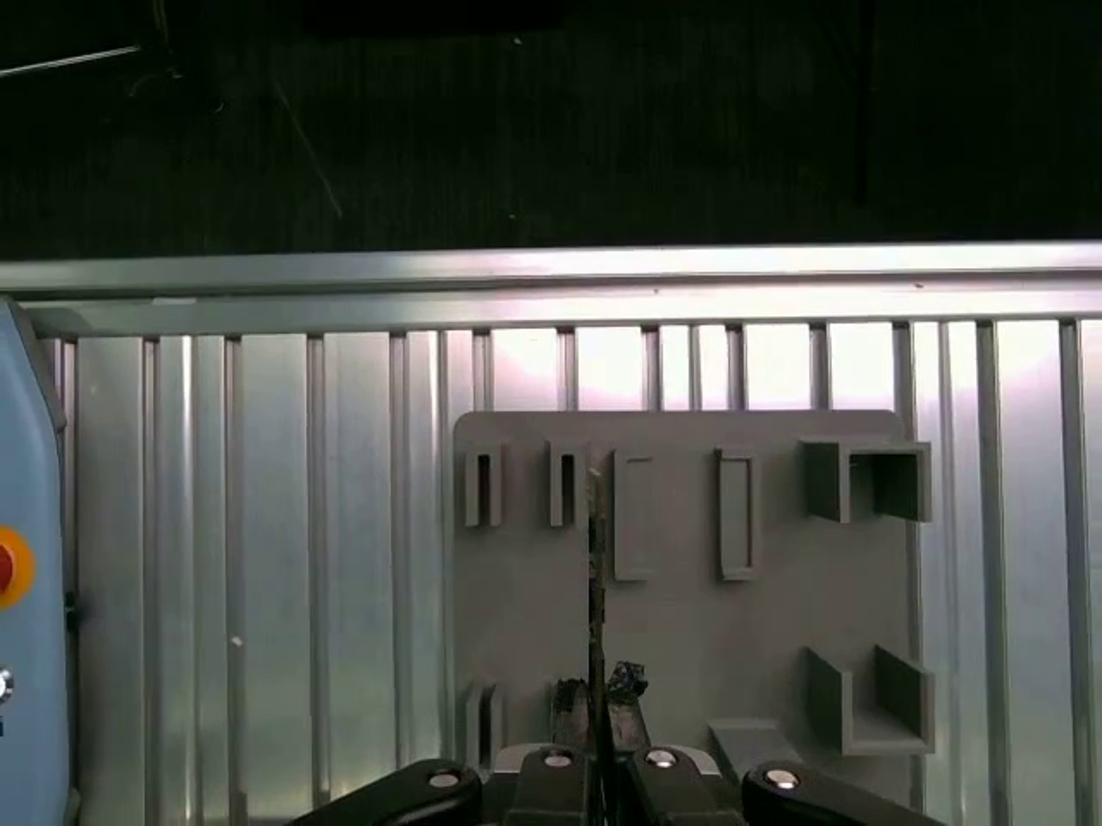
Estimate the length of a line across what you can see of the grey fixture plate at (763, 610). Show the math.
True size ≈ 21.4 cm
Edges: (453, 605), (916, 605)
Apparent size = 916 − 453 = 463 px
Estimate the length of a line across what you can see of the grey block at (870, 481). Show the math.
True size ≈ 5.0 cm
Edges: (804, 481), (930, 481)
Apparent size = 930 − 804 = 126 px
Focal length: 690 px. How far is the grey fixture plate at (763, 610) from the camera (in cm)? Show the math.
Depth = focal length × true size / apparent size = 690 × 21.4 / 463 = 31.9 cm
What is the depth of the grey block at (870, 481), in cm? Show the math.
Depth = focal length × true size / apparent size = 690 × 5.0 / 126 = 27.4 cm
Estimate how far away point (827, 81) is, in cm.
111.0
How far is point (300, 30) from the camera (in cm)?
111.4
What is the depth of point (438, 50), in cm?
111.2
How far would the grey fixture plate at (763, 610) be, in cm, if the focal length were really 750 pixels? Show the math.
Depth = focal length × true size / apparent size = 750 × 21.4 / 463 = 34.7 cm
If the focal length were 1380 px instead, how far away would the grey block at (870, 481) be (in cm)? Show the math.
Depth = focal length × true size / apparent size = 1380 × 5.0 / 126 = 54.8 cm
